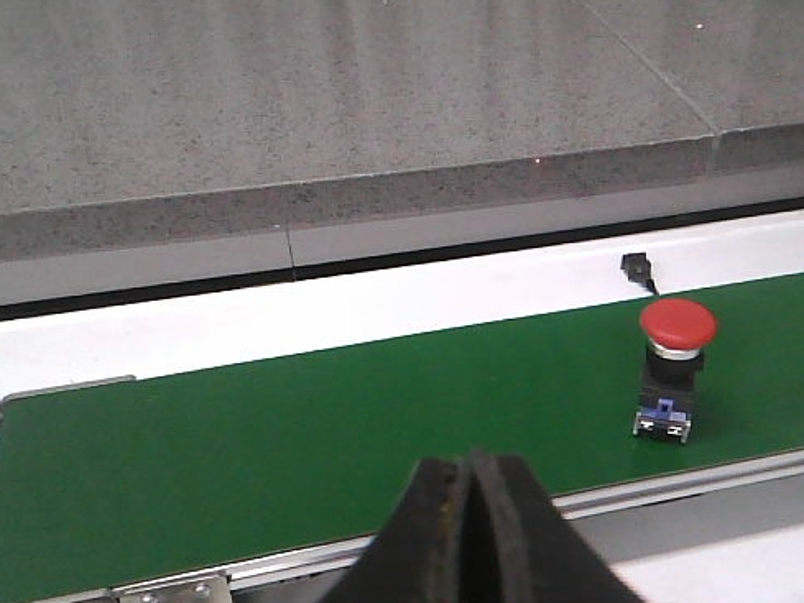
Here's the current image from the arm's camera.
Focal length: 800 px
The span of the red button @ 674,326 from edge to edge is 4 cm.
